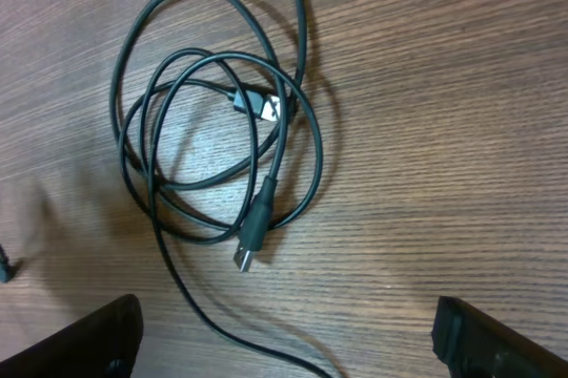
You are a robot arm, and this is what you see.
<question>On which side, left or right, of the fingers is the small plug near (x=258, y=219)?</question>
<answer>left</answer>
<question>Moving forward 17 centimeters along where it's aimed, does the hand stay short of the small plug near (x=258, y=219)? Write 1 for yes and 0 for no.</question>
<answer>0</answer>
